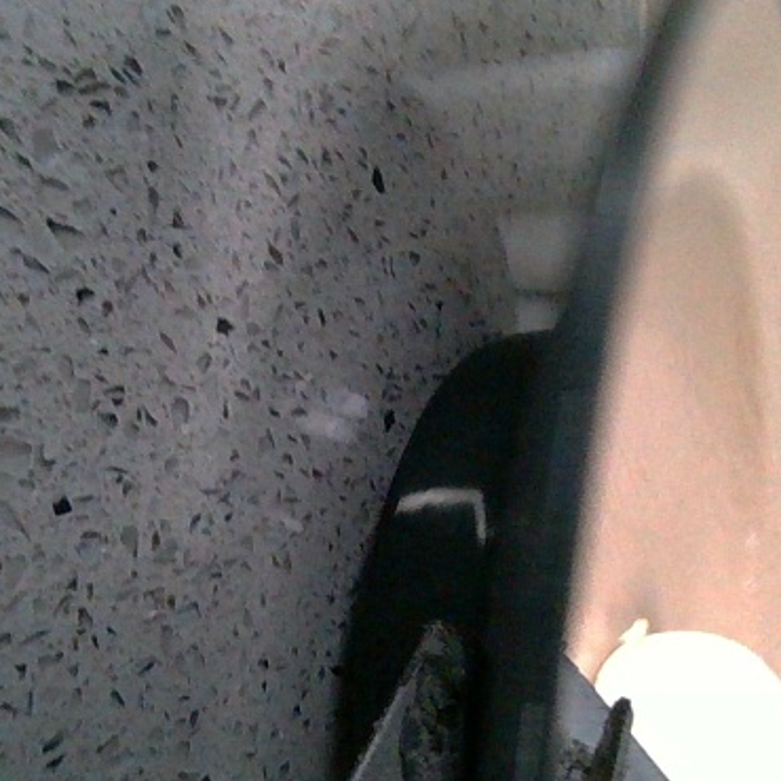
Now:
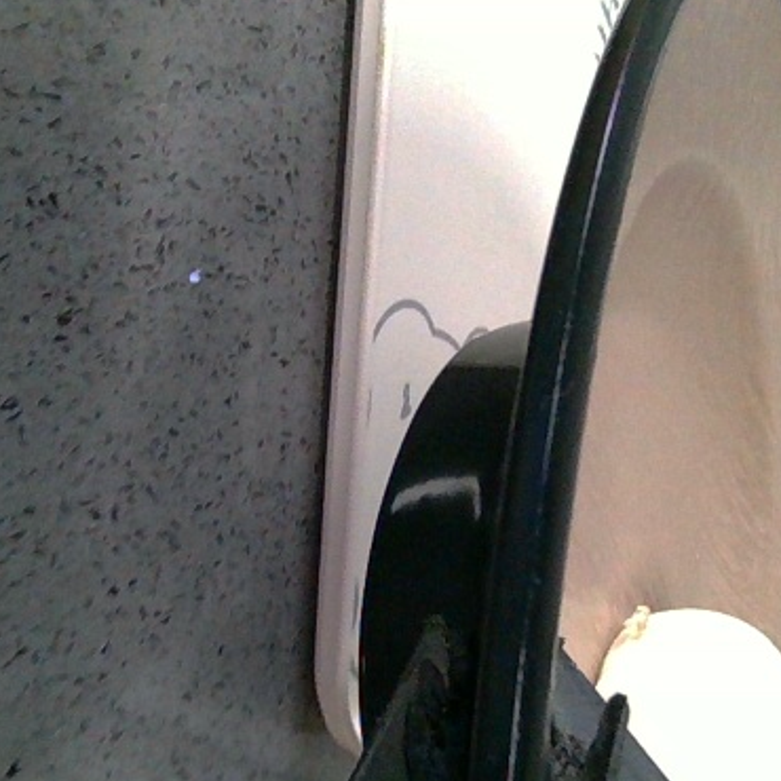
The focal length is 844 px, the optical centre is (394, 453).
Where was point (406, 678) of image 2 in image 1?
on the gripper
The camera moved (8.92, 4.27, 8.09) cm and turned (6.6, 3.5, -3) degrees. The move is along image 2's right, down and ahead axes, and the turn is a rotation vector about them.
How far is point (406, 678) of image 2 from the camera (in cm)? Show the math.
In image 1: it moves with the camera, so can't triangulate
Depth by eye ≈ 8.4 cm
